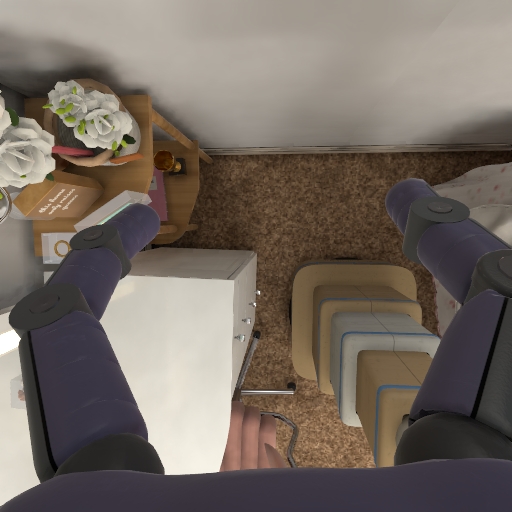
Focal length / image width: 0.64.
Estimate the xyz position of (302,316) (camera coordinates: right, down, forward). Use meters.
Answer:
(0.196, 0.255, 1.410)

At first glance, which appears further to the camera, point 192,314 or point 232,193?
point 232,193

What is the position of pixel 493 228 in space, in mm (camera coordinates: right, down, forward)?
(679, -79, 956)

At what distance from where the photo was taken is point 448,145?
4.555ft

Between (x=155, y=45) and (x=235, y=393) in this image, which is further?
(x=235, y=393)

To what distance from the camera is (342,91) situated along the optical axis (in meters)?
0.827

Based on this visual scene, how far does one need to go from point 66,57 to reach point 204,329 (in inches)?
25.29

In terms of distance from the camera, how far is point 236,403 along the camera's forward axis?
1119mm

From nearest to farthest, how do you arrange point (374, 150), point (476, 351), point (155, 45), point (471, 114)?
point (476, 351)
point (155, 45)
point (471, 114)
point (374, 150)

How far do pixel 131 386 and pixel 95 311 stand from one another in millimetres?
866

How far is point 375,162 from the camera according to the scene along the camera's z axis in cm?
150.9

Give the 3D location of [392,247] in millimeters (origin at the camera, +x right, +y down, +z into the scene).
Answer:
(630, -39, 1542)

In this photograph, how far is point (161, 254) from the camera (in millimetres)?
1323

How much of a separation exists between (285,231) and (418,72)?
92.5 cm

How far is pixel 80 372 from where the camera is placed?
69 mm

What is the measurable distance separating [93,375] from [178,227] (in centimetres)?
126.0

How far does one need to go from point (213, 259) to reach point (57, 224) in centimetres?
51.3

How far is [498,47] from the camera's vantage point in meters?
0.616

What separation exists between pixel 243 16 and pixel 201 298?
572 mm

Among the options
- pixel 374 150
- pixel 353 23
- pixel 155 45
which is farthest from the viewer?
pixel 374 150

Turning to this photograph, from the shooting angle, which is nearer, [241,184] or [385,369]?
[385,369]

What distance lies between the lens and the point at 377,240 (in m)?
1.545

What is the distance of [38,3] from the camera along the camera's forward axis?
0.492m
